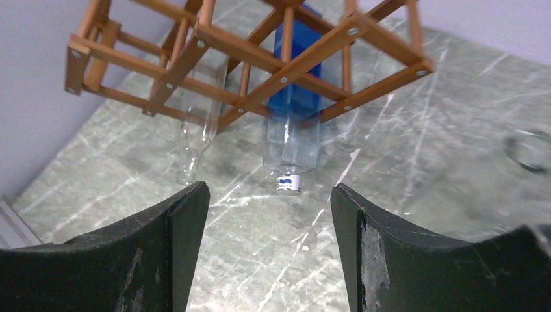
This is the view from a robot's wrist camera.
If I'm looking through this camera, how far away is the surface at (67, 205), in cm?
That's 51.8 centimeters.

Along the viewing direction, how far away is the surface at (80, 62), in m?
0.346 meters from the camera.

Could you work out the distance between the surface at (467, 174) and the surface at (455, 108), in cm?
That's roughly 11.1 centimeters.

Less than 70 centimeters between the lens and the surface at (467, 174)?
yes

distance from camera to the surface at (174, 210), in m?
Close to 0.103 meters.

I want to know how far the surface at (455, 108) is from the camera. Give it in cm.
44.8 centimeters, roughly.

